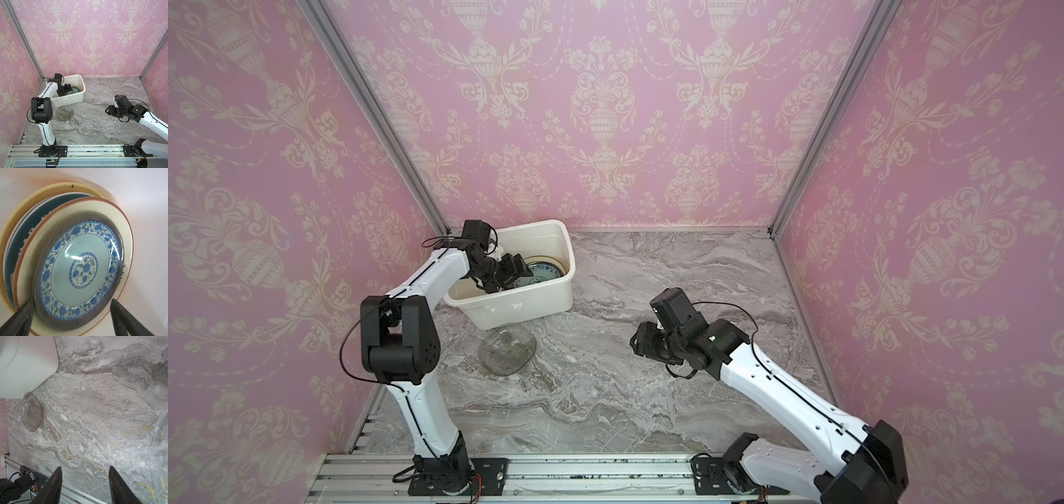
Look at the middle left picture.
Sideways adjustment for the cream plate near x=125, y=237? It's 8.1 cm to the right.
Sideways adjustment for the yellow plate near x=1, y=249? It's 6.7 cm to the left.
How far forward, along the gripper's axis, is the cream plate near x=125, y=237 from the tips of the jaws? Close to 7.1 cm.
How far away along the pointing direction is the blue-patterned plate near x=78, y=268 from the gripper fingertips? 4.0 cm or so.
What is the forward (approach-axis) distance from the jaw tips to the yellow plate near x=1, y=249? 2.1 cm more.
